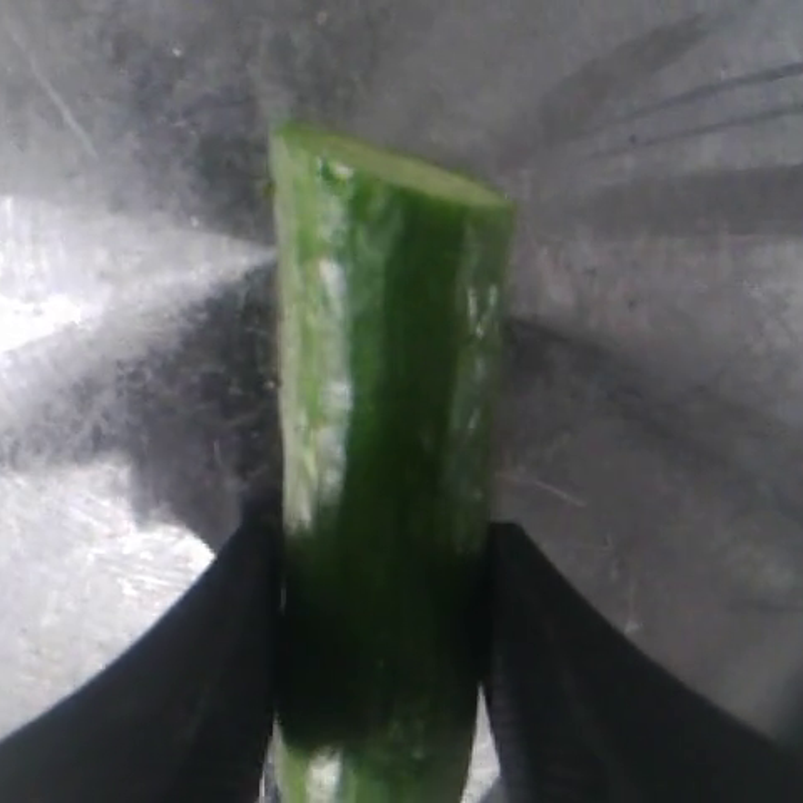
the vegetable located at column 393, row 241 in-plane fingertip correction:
1 millimetre right / 53 millimetres up.
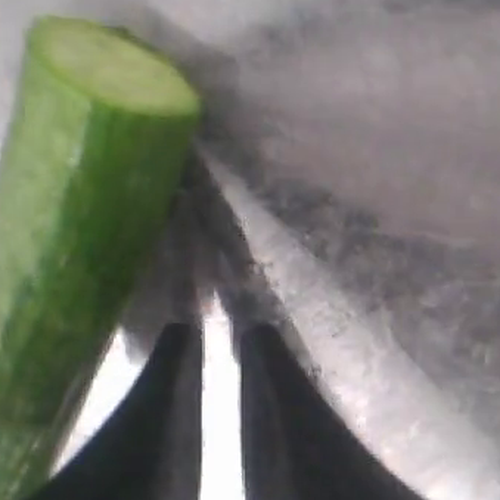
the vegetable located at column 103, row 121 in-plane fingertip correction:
14 millimetres left / 50 millimetres up.
